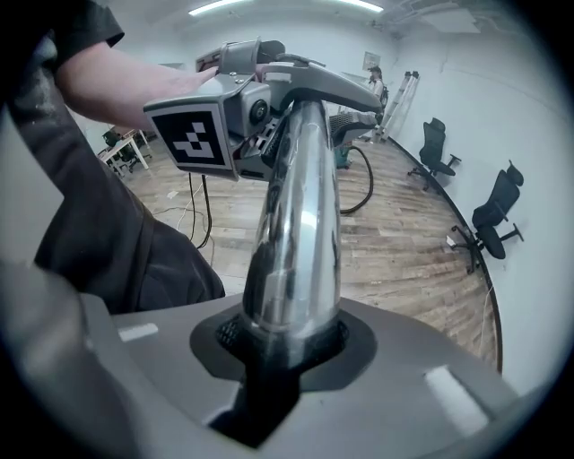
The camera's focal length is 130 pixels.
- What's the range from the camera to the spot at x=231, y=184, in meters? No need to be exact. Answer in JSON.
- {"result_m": 1.4}
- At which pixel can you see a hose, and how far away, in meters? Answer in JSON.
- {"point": [371, 181], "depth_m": 1.5}
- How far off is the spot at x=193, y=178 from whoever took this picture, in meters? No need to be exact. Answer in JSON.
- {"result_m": 1.5}
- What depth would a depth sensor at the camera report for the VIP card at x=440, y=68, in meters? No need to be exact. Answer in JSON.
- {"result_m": null}
